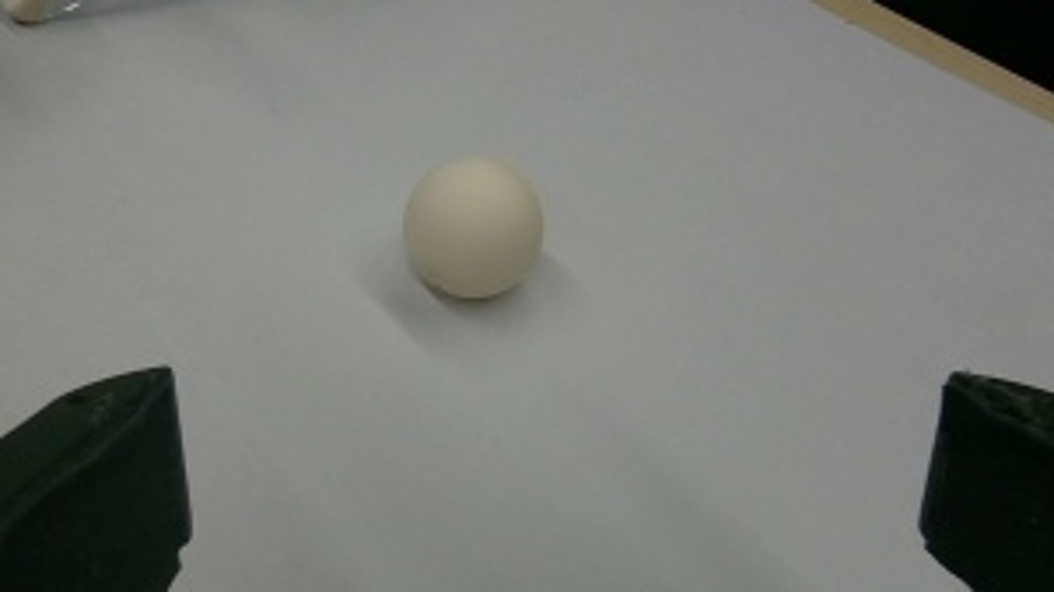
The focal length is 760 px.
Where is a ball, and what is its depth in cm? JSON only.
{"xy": [474, 225], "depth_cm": 20.1}
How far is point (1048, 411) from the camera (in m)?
0.08
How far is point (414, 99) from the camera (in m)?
0.29
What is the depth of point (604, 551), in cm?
17.8
